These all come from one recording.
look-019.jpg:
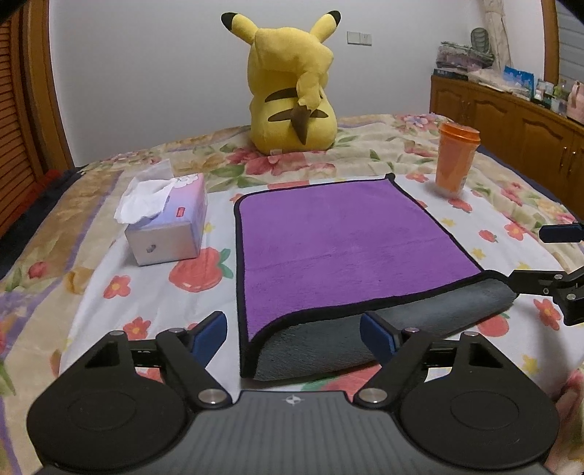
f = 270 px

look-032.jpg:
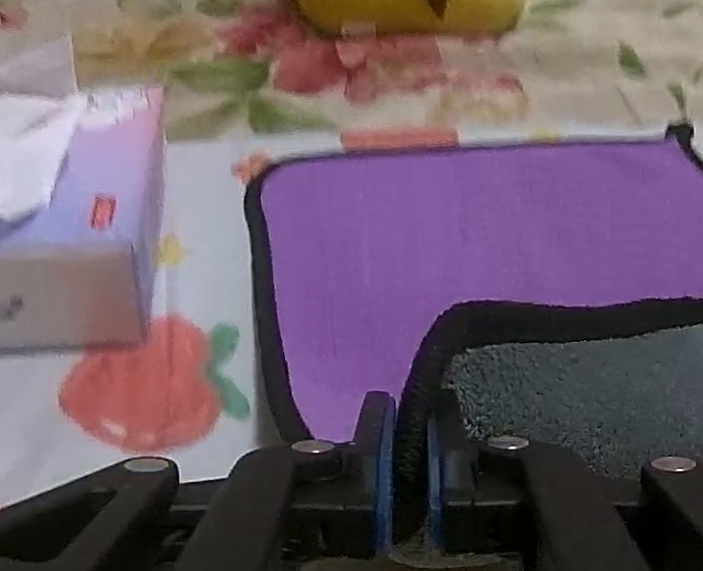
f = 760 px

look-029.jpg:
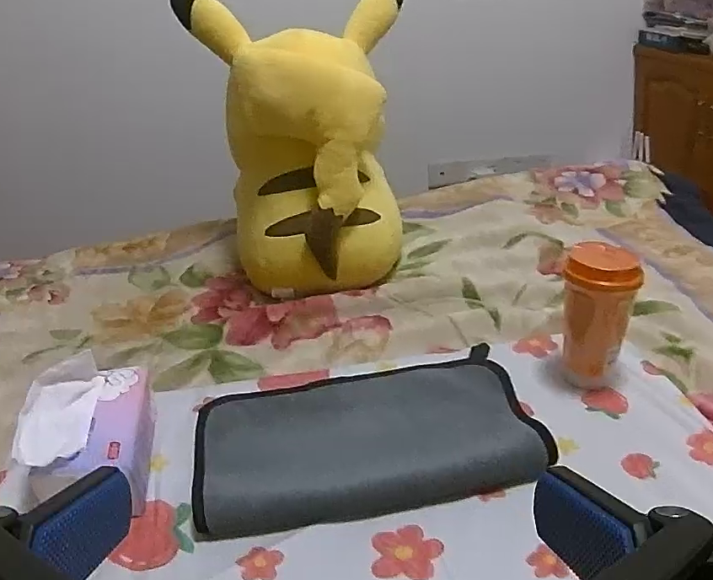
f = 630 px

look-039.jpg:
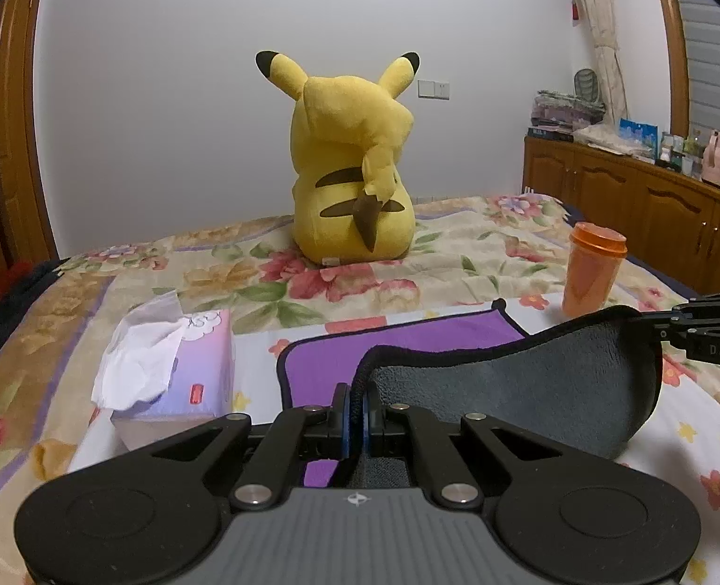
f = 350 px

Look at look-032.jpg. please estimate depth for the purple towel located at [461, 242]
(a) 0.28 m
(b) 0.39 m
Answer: (b) 0.39 m
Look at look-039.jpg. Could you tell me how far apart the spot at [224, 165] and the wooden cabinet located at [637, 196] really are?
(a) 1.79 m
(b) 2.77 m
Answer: (a) 1.79 m
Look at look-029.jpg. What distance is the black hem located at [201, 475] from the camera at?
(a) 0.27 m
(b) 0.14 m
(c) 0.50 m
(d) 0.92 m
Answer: (c) 0.50 m
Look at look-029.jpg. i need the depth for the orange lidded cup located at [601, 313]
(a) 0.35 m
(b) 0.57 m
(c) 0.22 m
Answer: (b) 0.57 m
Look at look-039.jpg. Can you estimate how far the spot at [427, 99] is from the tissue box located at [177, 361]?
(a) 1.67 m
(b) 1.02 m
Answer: (a) 1.67 m
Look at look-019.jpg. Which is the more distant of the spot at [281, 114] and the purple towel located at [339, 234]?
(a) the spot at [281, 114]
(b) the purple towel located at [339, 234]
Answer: (a) the spot at [281, 114]
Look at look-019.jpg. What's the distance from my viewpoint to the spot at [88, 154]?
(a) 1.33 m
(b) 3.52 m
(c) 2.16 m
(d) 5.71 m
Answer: (a) 1.33 m
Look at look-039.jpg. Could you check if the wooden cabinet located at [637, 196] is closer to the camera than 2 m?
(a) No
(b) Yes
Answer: (b) Yes
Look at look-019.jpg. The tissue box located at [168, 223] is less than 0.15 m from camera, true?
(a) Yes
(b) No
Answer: (b) No
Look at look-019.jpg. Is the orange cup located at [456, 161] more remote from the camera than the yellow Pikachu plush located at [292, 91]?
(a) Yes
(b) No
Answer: (b) No
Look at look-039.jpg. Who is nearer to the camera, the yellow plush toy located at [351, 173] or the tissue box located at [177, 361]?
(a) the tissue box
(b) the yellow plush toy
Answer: (a) the tissue box
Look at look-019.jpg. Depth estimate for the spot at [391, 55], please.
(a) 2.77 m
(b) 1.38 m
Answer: (b) 1.38 m
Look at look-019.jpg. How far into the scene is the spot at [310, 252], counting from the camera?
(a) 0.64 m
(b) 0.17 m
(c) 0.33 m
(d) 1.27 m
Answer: (c) 0.33 m
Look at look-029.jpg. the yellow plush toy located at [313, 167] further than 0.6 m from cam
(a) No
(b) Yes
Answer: (b) Yes
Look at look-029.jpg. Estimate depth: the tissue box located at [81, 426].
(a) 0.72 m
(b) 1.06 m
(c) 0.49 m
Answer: (c) 0.49 m
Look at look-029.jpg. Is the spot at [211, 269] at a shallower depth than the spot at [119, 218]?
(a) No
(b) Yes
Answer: (b) Yes
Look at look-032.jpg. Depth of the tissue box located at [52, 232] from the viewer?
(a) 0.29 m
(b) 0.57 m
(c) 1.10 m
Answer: (a) 0.29 m
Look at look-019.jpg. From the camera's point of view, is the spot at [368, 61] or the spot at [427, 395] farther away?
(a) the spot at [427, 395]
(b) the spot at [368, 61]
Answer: (b) the spot at [368, 61]
